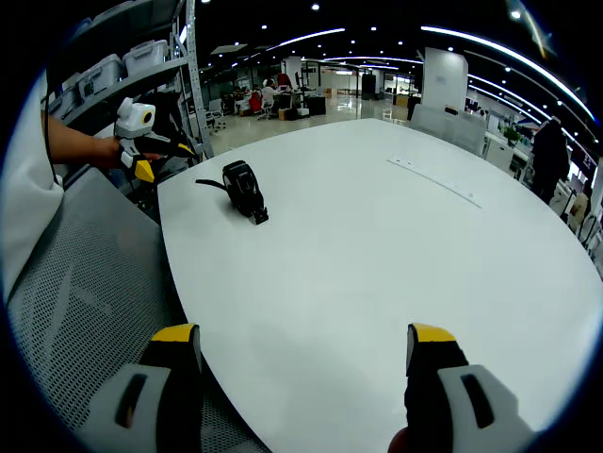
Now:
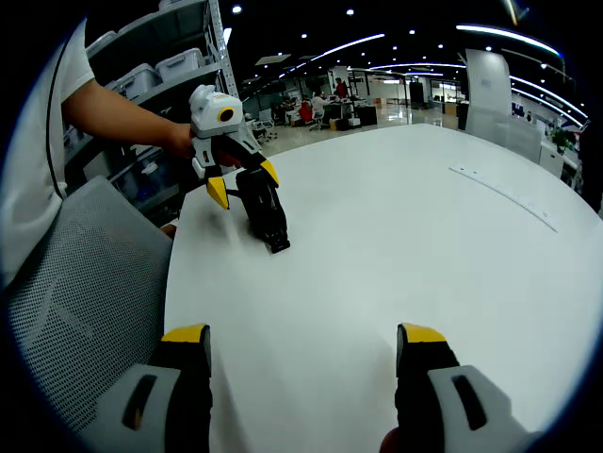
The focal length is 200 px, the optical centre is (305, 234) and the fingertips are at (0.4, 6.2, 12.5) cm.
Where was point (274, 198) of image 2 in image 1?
[255, 185]
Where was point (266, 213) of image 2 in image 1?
[247, 197]
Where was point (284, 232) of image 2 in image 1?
[264, 209]
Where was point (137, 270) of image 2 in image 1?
[140, 253]
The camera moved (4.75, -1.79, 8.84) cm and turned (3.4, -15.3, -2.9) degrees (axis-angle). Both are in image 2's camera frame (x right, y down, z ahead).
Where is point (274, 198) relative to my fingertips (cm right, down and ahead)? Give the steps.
Same point in image 1: (255, 185)
Lens distortion: small
Without the rotation = (255, 185) rotated by (-3.4, 15.3, 2.9) degrees = (312, 198)
Parallax in x = 312 - 274 = 38 px
Pixels from centre = 312 - 305 = 7 px
Depth = (focal length * move right - pixels from centre * move ahead) / parallax = (200 * 4.75 - 7 * 8.84) / 38 = (950 - 61.88) / 38 = 888.12 / 38 = 23.4 cm
Right of the camera = (x - centre x) * depth / focal length = (274 - 305) * 23.4 / 200 = -3.6 cm
Down from the camera = (y - centre y) * depth / focal length = (198 - 234) * 23.4 / 200 = -4.2 cm
From the fingertips = (right, down, depth) - fingertips = (-3.6, -4.2, 23.4) - (0.4, 6.2, 12.5) = (-4.0, -10.4, 10.9) cm
Between the fingers? no
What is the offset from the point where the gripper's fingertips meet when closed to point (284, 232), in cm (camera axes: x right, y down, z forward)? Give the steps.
Same point in image 1: (264, 209)
Lens distortion: small
Without the rotation = (264, 209) rotated by (-3.4, 15.3, 2.9) degrees = (319, 221)
Parallax in x = 319 - 284 = 35 px
Pixels from centre = 319 - 305 = 14 px
Depth = (focal length * move right - pixels from centre * move ahead) / parallax = (200 * 4.75 - 14 * 8.84) / 35 = (950 - 123.76) / 35 = 826.24 / 35 = 23.6 cm
Right of the camera = (x - centre x) * depth / focal length = (284 - 305) * 23.6 / 200 = -2.5 cm
Down from the camera = (y - centre y) * depth / focal length = (232 - 234) * 23.6 / 200 = -0.2 cm
From the fingertips = (right, down, depth) - fingertips = (-2.5, -0.2, 23.6) - (0.4, 6.2, 12.5) = (-2.9, -6.4, 11.1) cm
Between the fingers? no
